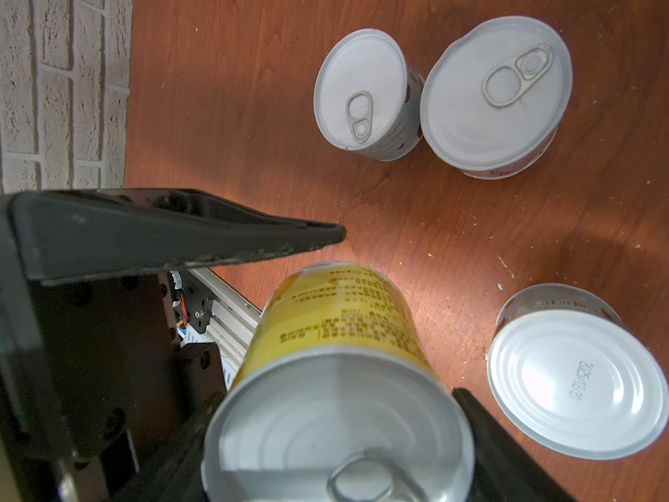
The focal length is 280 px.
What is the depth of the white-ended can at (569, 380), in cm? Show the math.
True size ≈ 7.5 cm
Opposite edges: (517, 426), (628, 330)
Apparent size = √((628 - 517)² + (426 - 330)²) = 147 px
Depth = focal length · true size / apparent size = 280 · 7.5 / 147 = 14.3 cm
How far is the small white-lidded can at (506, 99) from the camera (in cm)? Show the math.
True size ≈ 7.4 cm
Opposite edges: (432, 68), (559, 121)
Apparent size = √((559 - 432)² + (121 - 68)²) = 138 px
Depth = focal length · true size / apparent size = 280 · 7.4 / 138 = 15.0 cm
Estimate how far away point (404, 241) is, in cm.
25.6
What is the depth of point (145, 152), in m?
0.512
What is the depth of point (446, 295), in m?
0.240
